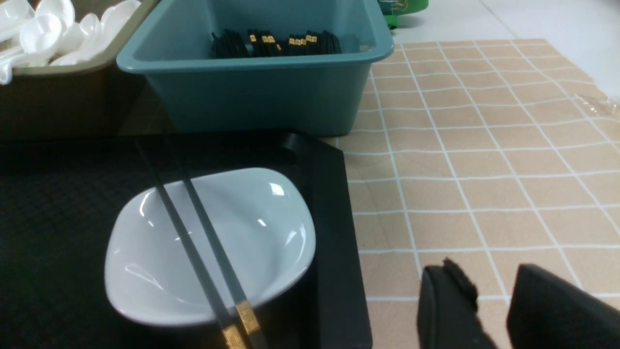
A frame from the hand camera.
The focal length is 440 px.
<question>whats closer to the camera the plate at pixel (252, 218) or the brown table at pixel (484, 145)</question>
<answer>The plate</answer>
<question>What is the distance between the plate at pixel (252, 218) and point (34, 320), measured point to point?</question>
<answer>14.6 centimeters</answer>
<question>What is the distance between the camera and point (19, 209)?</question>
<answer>35.1 centimeters</answer>
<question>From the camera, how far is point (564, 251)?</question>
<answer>31.3 centimeters</answer>
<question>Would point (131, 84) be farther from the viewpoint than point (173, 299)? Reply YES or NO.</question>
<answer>YES</answer>
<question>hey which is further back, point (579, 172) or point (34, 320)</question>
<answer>Point (579, 172)</answer>
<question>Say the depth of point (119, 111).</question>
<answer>42.9 centimeters</answer>
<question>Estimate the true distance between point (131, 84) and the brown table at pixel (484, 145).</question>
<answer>35.4 centimeters</answer>
